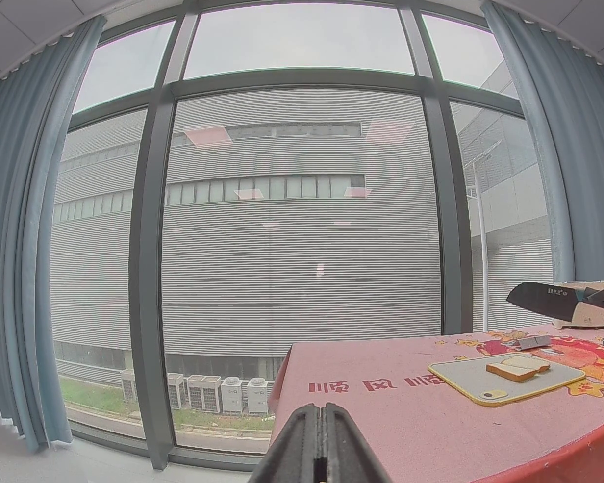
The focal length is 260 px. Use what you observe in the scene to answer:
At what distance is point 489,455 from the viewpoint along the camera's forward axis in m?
0.156

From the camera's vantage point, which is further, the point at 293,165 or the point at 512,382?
the point at 293,165

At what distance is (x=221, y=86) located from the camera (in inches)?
50.83

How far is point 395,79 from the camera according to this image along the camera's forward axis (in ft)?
4.136

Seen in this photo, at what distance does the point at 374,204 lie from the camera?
47.69 inches

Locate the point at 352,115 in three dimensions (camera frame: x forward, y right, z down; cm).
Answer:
(128.6, 26.0, -66.9)

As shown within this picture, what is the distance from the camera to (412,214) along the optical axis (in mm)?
1201

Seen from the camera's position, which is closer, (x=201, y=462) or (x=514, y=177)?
(x=201, y=462)

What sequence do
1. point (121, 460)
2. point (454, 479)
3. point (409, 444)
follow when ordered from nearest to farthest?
point (454, 479) → point (409, 444) → point (121, 460)

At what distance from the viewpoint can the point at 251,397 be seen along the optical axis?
1084 millimetres

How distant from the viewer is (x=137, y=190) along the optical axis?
1087 mm

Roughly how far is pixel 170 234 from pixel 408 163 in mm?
1256

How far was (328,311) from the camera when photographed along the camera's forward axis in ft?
3.746

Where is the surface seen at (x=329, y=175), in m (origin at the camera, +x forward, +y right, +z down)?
(1.237, 0.132, -0.320)

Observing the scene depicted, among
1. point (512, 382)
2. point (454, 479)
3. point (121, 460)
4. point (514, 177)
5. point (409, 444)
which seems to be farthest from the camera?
point (514, 177)

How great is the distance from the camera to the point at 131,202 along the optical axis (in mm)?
1196

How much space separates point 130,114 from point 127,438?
1.829 metres

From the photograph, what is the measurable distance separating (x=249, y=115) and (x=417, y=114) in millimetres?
906

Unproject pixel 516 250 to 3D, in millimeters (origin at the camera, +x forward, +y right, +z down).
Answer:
(1129, 1159, 12)

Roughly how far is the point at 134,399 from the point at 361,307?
1267 mm

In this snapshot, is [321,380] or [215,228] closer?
[321,380]

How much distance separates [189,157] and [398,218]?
1107 millimetres

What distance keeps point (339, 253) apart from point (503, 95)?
1.469 m
